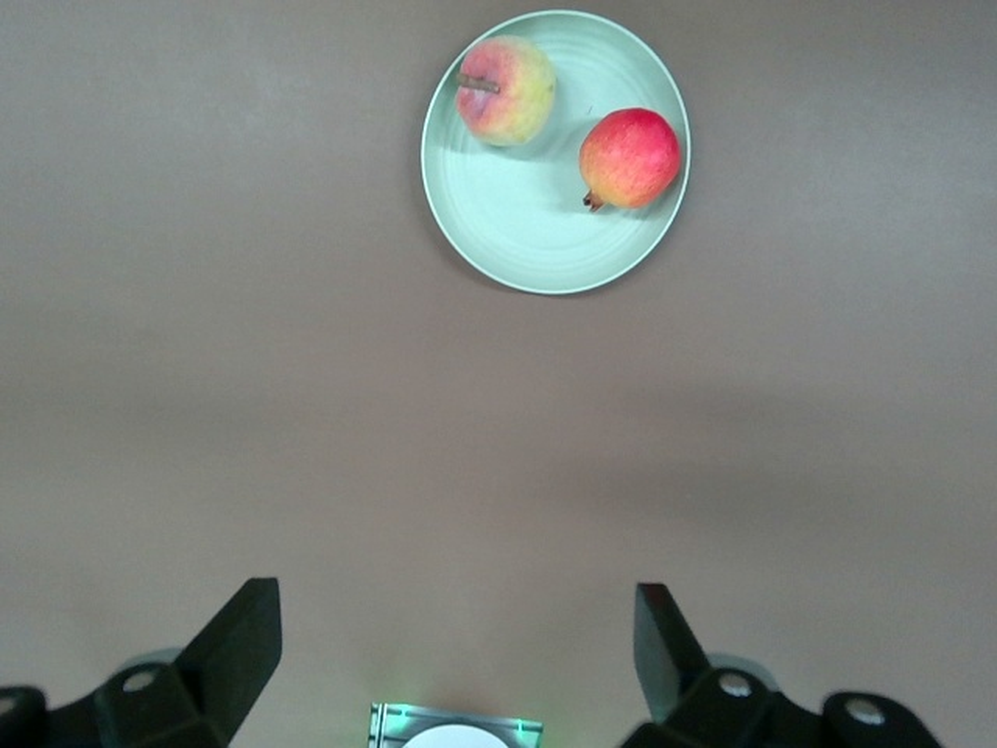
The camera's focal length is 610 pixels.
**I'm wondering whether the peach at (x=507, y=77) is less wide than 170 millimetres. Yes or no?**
Yes

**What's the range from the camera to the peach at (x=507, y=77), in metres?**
I'd estimate 0.454 metres.

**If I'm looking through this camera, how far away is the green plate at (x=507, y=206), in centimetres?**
Around 53.3 centimetres.

